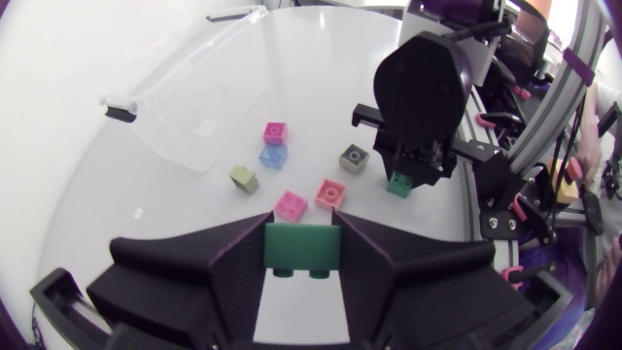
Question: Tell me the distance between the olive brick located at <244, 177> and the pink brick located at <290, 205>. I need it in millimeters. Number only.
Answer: 71

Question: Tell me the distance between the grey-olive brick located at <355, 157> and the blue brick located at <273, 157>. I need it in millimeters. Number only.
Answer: 117

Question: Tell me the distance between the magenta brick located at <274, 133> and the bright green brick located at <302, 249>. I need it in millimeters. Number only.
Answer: 268

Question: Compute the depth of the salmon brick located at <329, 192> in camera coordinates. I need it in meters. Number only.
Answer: 0.277

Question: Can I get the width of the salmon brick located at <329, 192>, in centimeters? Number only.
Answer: 3.3

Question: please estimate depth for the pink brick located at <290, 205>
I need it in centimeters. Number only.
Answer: 26.8

